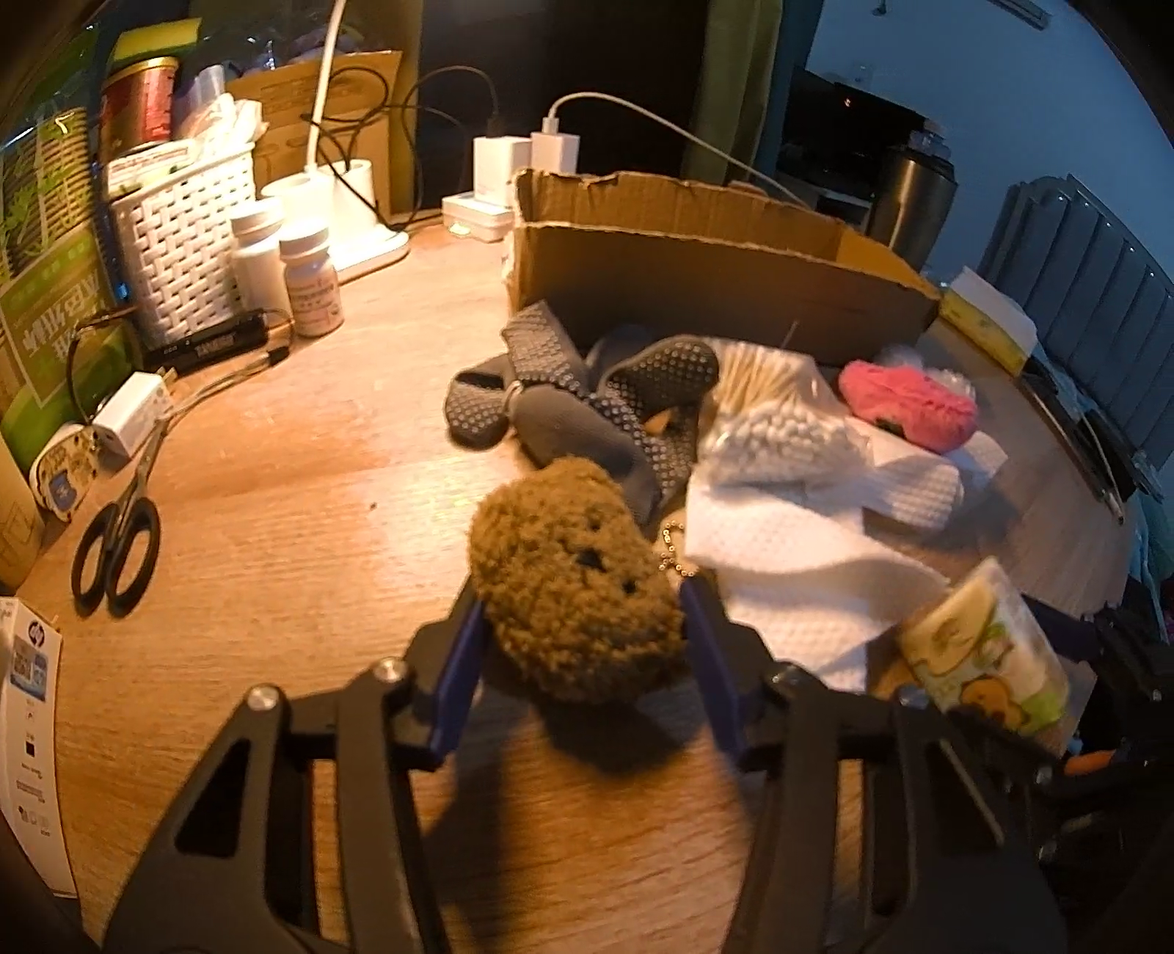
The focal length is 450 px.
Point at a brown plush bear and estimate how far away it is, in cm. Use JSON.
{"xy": [580, 607], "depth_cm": 9.7}
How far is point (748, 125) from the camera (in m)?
0.732
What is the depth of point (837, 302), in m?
0.202
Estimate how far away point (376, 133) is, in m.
0.269
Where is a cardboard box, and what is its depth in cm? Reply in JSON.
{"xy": [674, 256], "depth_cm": 17.6}
